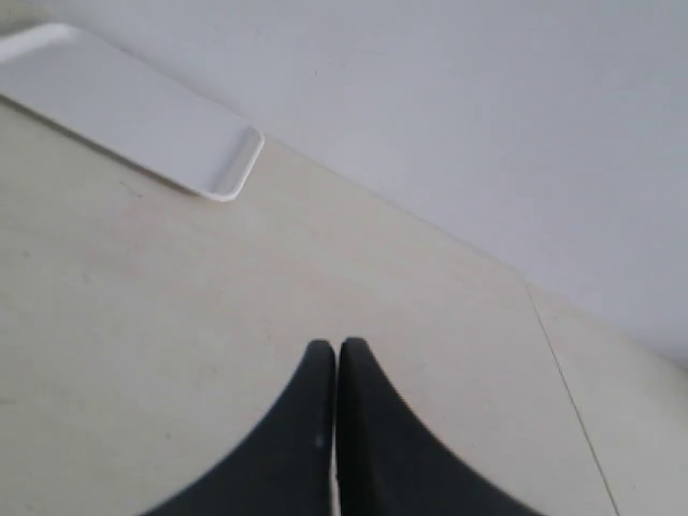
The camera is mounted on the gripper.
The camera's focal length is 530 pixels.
(1) Compare the depth of the tray @ (130, 109) and the spot at (114, 287); which is closer to the camera? Answer in JSON.
Solution: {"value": "spot at (114, 287)"}
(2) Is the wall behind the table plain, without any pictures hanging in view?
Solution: Yes, it's plain
(3) Estimate the camera's range to the spot at (341, 258). Measure in mm. Answer in JSON.
Solution: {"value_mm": 539}
(4) quick check: the spot at (137, 65) or the spot at (113, 484) closer to cam? Answer in JSON.
Solution: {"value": "spot at (113, 484)"}
(5) Tell me whether the spot at (334, 287) is closer to the camera than the spot at (670, 435). Answer in JSON.
Solution: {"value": true}
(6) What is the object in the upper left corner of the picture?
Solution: It is a shallow white tray with rounded corners.
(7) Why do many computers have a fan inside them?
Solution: The fan moves air to carry heat away from parts such as the processor.
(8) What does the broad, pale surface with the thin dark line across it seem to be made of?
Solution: Possibly wood or laminate
